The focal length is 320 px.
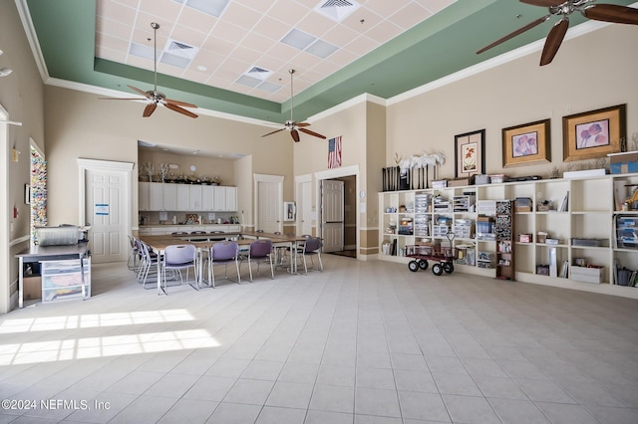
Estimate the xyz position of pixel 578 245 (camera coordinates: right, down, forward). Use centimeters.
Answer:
(417, 54, 507)

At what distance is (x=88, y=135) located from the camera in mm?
7621

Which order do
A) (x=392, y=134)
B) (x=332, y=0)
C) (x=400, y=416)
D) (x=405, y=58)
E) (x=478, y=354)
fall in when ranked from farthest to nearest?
(x=392, y=134)
(x=405, y=58)
(x=332, y=0)
(x=478, y=354)
(x=400, y=416)

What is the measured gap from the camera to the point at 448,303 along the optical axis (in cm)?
443

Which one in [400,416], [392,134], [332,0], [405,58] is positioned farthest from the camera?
[392,134]

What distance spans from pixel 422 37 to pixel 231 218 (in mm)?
7615

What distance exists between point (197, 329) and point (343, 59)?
20.0 feet

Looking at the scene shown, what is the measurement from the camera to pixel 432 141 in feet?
25.0

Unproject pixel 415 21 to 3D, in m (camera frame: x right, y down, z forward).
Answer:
(1.69, -3.36, 5.55)

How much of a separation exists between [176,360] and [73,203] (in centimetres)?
676

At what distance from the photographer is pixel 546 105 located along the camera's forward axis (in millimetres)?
5727

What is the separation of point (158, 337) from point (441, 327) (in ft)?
9.87

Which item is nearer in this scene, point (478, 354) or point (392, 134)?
point (478, 354)

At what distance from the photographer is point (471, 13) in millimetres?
4848

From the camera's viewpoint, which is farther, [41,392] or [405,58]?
[405,58]

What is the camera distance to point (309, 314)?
3982mm

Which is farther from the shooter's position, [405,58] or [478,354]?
[405,58]

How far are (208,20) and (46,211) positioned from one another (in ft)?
18.5

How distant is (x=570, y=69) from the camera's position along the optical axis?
5.43 m

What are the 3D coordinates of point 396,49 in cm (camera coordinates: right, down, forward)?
(150, -316, 611)

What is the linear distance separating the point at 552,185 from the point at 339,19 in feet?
15.7

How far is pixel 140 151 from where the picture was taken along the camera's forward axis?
9.44 metres

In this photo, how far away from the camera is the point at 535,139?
5828mm
